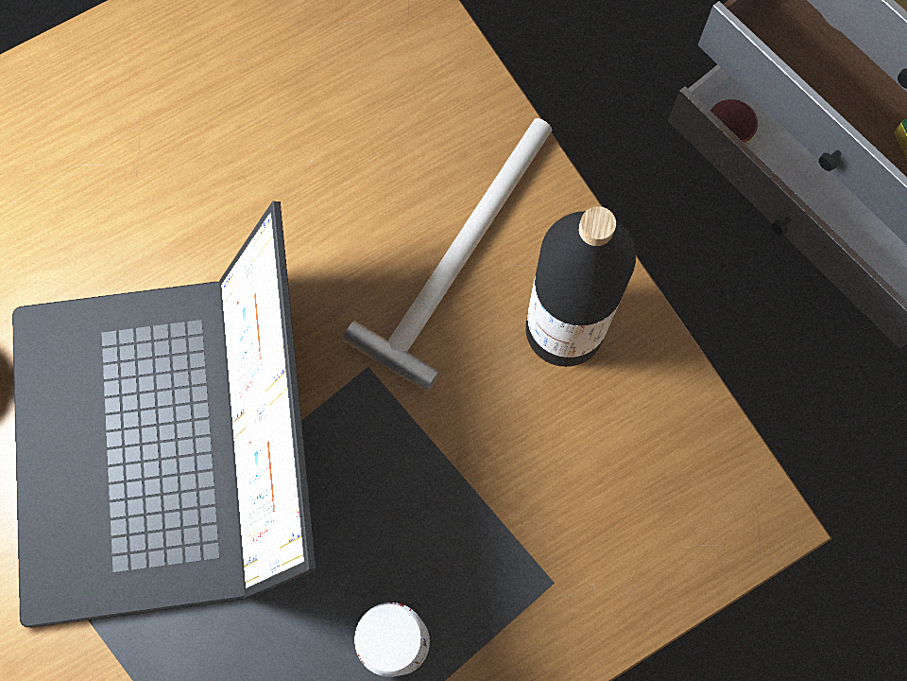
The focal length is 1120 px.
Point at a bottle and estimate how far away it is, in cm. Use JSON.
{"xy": [578, 286], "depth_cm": 100.4}
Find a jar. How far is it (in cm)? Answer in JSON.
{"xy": [391, 639], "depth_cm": 101.0}
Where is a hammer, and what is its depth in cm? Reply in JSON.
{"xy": [447, 270], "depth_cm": 124.3}
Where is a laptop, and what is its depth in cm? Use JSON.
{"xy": [161, 445], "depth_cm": 120.1}
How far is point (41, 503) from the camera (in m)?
1.185
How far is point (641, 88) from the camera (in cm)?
209.8
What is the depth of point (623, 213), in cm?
202.8
